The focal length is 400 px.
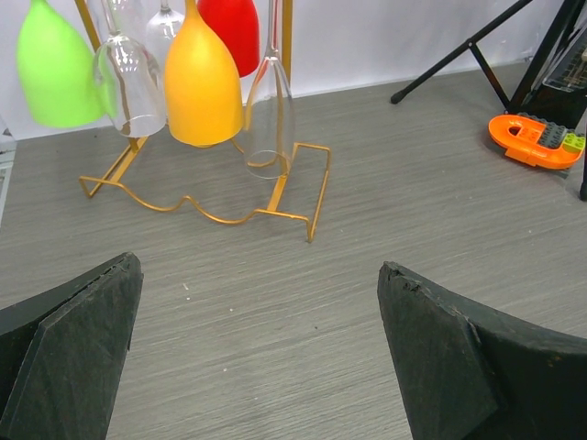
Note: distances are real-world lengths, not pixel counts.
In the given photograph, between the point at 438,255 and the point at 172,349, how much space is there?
1.191 ft

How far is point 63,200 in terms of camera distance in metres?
0.578

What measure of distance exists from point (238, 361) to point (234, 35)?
0.377 m

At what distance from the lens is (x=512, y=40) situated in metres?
0.906

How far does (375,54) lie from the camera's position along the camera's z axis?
80.5cm

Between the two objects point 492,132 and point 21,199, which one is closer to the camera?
point 21,199

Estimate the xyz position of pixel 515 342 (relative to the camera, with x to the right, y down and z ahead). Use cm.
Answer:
(4.0, 2.2, 7.4)

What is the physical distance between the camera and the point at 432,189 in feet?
2.068

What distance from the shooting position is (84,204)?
575mm

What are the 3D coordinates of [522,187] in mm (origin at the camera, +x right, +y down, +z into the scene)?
(359, -51, 644)

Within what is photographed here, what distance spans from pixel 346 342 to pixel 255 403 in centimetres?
12.3

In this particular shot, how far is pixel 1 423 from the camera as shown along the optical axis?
0.067 metres

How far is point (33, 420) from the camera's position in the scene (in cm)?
7.6

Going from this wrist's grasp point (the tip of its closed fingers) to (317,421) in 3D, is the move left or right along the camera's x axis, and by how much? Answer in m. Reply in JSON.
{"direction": "right", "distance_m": 0.037}

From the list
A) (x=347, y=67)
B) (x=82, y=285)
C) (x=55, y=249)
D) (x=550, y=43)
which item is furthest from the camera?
(x=347, y=67)

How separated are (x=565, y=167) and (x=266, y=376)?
57.2cm

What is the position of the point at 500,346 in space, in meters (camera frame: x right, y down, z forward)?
(0.038, 0.023, 0.075)

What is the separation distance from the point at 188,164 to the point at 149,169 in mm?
64

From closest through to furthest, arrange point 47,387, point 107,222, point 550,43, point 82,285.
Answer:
1. point 47,387
2. point 82,285
3. point 107,222
4. point 550,43

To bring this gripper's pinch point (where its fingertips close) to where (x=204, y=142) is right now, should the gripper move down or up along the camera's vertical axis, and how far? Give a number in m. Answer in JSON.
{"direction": "up", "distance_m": 0.100}

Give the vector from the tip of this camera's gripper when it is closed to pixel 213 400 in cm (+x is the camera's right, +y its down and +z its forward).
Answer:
(-7.1, 17.0, 25.8)

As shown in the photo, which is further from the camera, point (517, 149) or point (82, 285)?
point (517, 149)

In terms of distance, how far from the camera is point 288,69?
0.438 metres

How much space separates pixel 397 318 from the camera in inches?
5.06

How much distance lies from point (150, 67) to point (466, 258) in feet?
1.507

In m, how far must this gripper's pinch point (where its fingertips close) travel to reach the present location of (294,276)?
0.368

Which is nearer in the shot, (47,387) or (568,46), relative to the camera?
(47,387)
